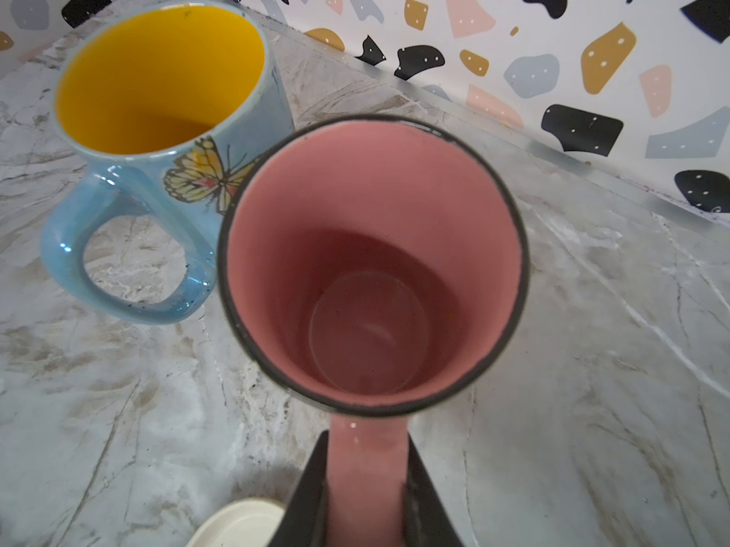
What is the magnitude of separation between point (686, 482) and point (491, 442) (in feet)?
0.330

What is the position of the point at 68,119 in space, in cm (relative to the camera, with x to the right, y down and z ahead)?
(-11.2, -5.5, 11.6)

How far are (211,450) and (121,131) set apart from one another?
0.159m

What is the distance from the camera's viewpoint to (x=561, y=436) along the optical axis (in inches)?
6.77

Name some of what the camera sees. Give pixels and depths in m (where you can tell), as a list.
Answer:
- blue mug [161,94]: 0.149 m
- worktop [643,379]: 0.181 m
- pink mug [370,265]

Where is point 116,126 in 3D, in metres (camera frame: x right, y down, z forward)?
(-0.109, -0.061, 0.134)

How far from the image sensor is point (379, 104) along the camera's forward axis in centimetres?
26.8

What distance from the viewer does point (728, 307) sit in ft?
0.642

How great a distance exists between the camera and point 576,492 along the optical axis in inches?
6.41

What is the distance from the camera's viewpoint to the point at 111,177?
0.364 feet

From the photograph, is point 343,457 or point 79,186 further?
point 79,186

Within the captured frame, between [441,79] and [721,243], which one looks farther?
[441,79]

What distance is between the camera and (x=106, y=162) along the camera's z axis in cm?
10.5

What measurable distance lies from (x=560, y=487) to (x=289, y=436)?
0.486 feet

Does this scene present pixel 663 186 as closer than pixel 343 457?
No

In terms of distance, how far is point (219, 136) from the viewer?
108 mm

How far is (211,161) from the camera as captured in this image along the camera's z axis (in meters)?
0.112

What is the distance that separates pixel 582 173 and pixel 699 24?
0.092 meters
